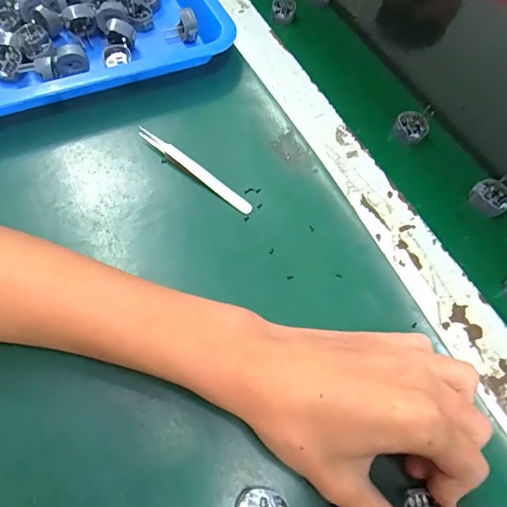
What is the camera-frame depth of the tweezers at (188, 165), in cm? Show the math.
Opposite edges: (139, 129), (251, 212)
True size parallel to the image plane ≈ 11.0 cm
Apparent size = √((251 - 139)² + (212 - 129)²) = 139 px
Focal length ≈ 420 px
Depth = focal length × true size / apparent size = 420 × 11.0 / 139 = 33.2 cm
